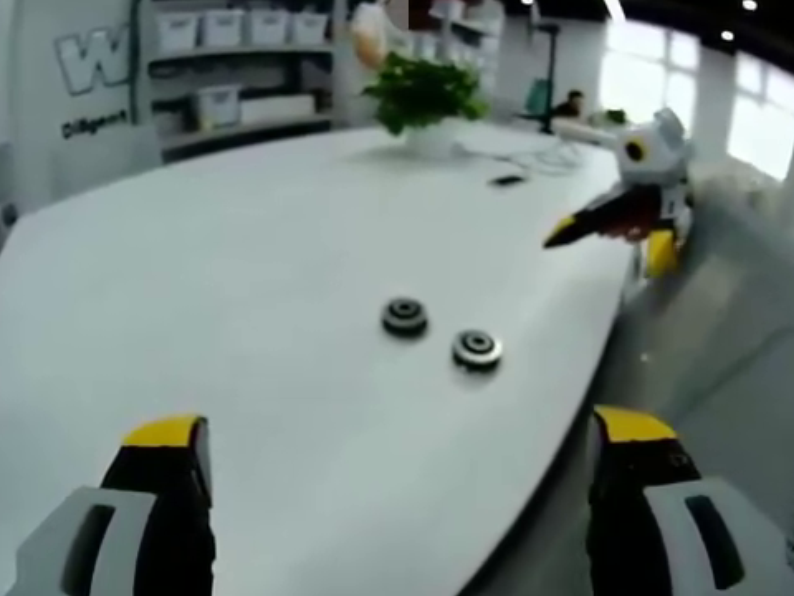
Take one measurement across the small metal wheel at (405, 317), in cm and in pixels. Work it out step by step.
Real size ≈ 3.9 cm
Edges: (382, 317), (425, 317)
Size in the image = 425 - 382 = 43 px
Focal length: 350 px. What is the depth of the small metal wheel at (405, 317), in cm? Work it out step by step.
Distance from the camera = focal length × real size / size in the image = 350 × 3.9 / 43 = 31.7 cm
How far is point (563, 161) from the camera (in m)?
1.154
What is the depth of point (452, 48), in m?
3.491
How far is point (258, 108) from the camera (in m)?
2.357
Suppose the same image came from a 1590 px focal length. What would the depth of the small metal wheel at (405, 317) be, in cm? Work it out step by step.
Distance from the camera = focal length × real size / size in the image = 1590 × 3.9 / 43 = 144.2 cm
